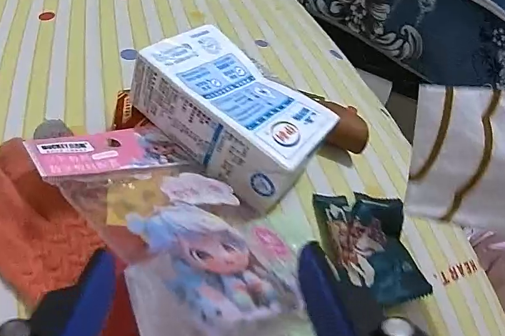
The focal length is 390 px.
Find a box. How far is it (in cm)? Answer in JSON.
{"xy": [254, 133], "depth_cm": 18.5}
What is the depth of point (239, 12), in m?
0.366
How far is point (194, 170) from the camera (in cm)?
20.1
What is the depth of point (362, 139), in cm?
24.7
